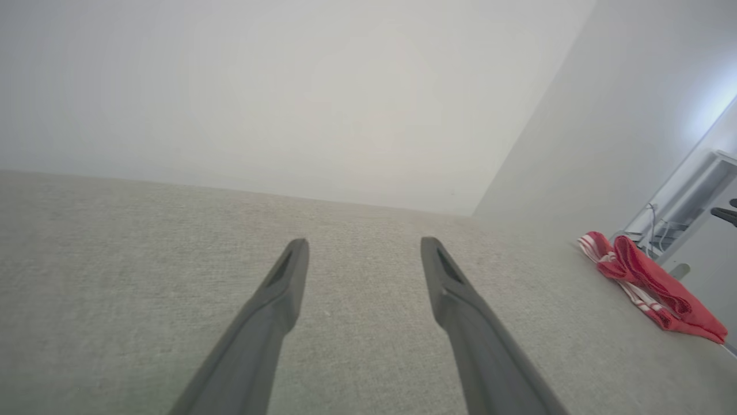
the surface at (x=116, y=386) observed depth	5 inches
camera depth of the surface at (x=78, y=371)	5 inches
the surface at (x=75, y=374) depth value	5 inches
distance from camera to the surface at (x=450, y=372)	7 inches
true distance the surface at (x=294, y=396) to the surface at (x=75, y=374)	4 inches
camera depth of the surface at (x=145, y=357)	5 inches
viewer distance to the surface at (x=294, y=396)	5 inches
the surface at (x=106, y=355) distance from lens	5 inches
